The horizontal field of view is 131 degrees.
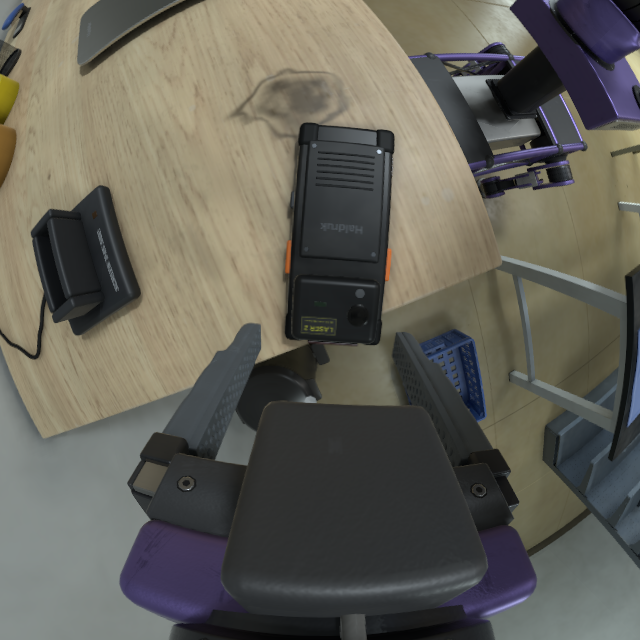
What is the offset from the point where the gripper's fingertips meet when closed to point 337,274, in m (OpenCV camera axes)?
(0.007, -0.044, 0.023)

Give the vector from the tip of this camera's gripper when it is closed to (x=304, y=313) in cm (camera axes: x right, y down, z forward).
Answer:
(-1.5, -1.7, 1.9)

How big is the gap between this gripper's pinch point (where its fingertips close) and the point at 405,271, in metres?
0.09

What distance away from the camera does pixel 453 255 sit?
0.20 metres

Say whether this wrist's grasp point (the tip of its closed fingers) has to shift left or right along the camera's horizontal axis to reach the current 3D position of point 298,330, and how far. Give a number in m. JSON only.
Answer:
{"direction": "left", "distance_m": 0.019}

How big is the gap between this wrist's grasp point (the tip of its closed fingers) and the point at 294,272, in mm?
56

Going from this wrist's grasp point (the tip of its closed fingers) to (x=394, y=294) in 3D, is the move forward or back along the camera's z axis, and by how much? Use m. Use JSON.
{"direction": "forward", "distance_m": 0.043}

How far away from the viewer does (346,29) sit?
0.522 ft

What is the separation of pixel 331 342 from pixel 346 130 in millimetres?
156

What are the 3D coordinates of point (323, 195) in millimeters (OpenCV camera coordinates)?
(2, -85, 178)

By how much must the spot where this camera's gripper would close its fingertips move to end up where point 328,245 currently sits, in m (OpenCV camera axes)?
(0.001, -0.063, 0.017)

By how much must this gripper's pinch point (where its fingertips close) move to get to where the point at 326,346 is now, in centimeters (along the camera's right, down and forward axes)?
(2.2, 9.6, 96.8)

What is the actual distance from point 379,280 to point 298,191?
8.5 cm

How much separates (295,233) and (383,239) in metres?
0.06

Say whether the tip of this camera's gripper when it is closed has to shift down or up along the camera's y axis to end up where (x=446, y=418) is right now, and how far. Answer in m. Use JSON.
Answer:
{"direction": "down", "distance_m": 0.024}

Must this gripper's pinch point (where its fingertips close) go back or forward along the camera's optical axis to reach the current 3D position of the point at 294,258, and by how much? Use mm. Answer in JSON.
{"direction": "forward", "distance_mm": 21}

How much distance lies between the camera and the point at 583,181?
94.2 cm

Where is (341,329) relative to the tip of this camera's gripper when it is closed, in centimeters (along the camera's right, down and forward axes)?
(1.0, -0.6, 2.1)

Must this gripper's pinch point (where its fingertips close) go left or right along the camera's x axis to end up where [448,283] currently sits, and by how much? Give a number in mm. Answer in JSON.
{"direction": "right", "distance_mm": 99}

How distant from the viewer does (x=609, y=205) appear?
3.135 feet
